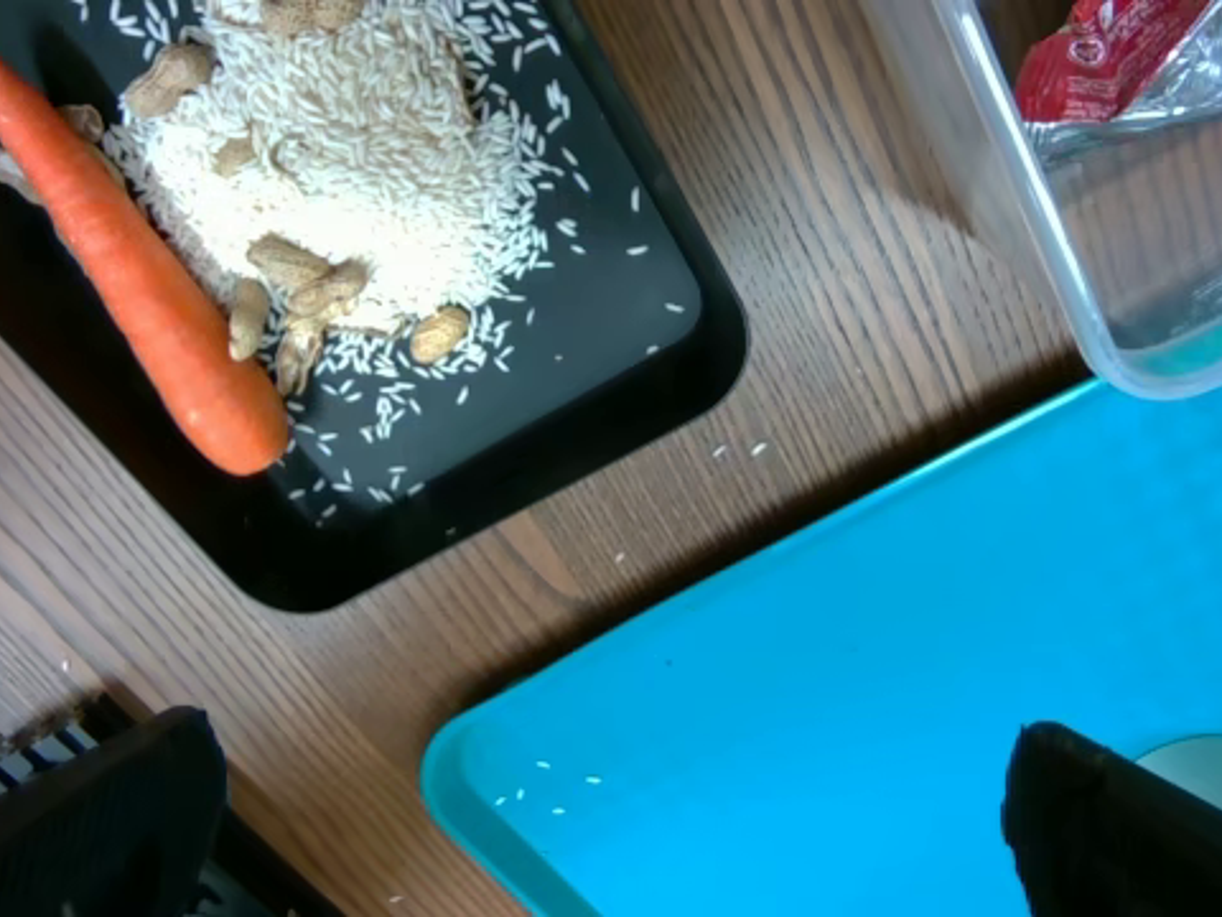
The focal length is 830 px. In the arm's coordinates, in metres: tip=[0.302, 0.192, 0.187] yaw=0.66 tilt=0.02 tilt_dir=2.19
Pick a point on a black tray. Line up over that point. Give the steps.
Black tray: pixel (622, 365)
Spot straight below the gripper: (615, 312)
Offset right in the image: about 0.002 m
Offset up in the image: about -0.018 m
Image right, in the arm's axes = (cos(yaw), sin(yaw)) = (cos(0.66), sin(0.66)) = (0.790, 0.613)
Image up, in the arm's axes = (-sin(yaw), cos(yaw)) = (-0.613, 0.790)
Move = offset right * image right + offset up * image up = 0.002 * (0.790, 0.613) + (-0.018) * (-0.613, 0.790) = (0.013, -0.013) m
New position = tip + move = (0.302, 0.192) + (0.013, -0.013) = (0.315, 0.179) m
Distance to move = sqrt(0.013^2 + (-0.013)^2) = 0.018 m
Lined up before moving (within 0.02 m)? 0.018 < 0.02, so yes
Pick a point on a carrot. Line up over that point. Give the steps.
Carrot: pixel (220, 396)
Spot straight below the gripper: (615, 312)
Offset right in the image: about -0.122 m
Offset up in the image: about -0.020 m
Image right, in the arm's axes = (cos(yaw), sin(yaw)) = (cos(0.66), sin(0.66)) = (0.790, 0.613)
Image up, in the arm's axes = (-sin(yaw), cos(yaw)) = (-0.613, 0.790)
Move = offset right * image right + offset up * image up = -0.122 * (0.790, 0.613) + (-0.020) * (-0.613, 0.790) = (-0.084, -0.091) m
New position = tip + move = (0.302, 0.192) + (-0.084, -0.091) = (0.218, 0.101) m
Distance to move = sqrt((-0.084)^2 + (-0.091)^2) = 0.124 m
Lined up before moving (within 0.02 m)? 0.124 >= 0.02, so no
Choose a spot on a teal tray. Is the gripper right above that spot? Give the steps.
Teal tray: pixel (1136, 574)
Spot straight below the gripper: (615, 312)
Offset right in the image: about 0.196 m
Offset up in the image: about -0.096 m
Image right, in the arm's axes = (cos(yaw), sin(yaw)) = (cos(0.66), sin(0.66)) = (0.790, 0.613)
Image up, in the arm's axes = (-sin(yaw), cos(yaw)) = (-0.613, 0.790)
Move = offset right * image right + offset up * image up = 0.196 * (0.790, 0.613) + (-0.096) * (-0.613, 0.790) = (0.214, 0.044) m
New position = tip + move = (0.302, 0.192) + (0.214, 0.044) = (0.516, 0.236) m
Distance to move = sqrt(0.214^2 + 0.044^2) = 0.218 m
Lined up (within 0.02 m)? 0.218 >= 0.02, so no
